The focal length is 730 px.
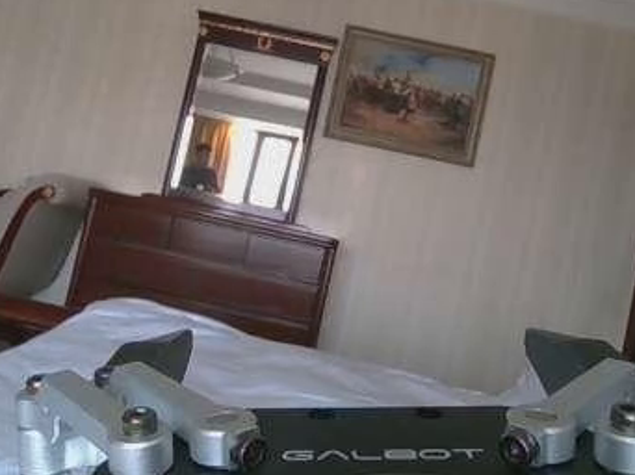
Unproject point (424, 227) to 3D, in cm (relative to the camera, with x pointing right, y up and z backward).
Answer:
(54.6, 5.8, -377.2)

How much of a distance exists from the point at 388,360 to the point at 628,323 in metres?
1.222

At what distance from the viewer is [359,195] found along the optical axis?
3.769 metres

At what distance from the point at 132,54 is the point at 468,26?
1.761m

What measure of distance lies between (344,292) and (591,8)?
1.970 metres

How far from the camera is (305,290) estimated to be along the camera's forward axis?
3326 millimetres

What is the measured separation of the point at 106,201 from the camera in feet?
10.888

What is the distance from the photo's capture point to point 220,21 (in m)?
3.656

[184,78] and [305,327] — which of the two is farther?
[184,78]

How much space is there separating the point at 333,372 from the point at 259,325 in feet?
5.805

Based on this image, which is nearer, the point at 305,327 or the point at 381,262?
the point at 305,327

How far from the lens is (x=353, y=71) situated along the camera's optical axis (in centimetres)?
374.7

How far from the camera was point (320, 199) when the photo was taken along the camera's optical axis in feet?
12.365

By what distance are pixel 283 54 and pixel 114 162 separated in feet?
3.390

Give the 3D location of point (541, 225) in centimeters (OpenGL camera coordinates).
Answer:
(114.9, 6.7, -377.0)

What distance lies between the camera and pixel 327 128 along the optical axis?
3.754 meters

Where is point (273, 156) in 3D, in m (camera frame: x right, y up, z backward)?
(-0.225, 0.418, -3.738)

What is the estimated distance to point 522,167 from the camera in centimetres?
376.6

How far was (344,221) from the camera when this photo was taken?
12.373 feet

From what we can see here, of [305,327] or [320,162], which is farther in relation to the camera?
[320,162]

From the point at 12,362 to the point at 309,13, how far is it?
2.940 metres
